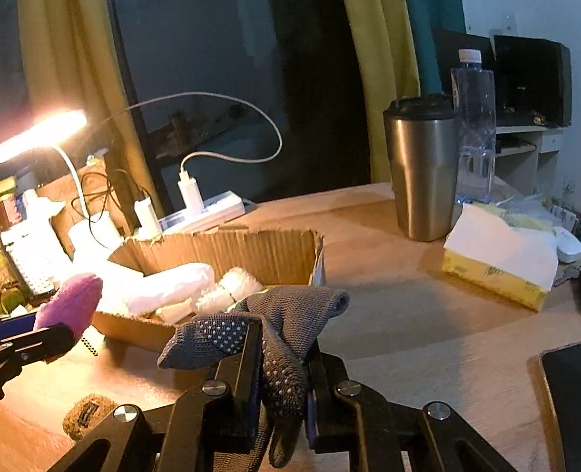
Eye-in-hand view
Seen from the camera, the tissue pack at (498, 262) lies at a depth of 21.7 cm.
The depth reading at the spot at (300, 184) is 99.9 cm.
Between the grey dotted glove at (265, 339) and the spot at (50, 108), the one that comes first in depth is the grey dotted glove at (265, 339).
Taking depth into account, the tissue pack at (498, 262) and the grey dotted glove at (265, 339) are 23.2 cm apart.
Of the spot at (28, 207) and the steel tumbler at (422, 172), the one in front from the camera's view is the steel tumbler at (422, 172).
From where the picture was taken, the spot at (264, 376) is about 8.6 cm away.
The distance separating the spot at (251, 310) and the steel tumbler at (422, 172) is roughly 25.4 cm.
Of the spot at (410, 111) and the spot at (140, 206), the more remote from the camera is the spot at (140, 206).
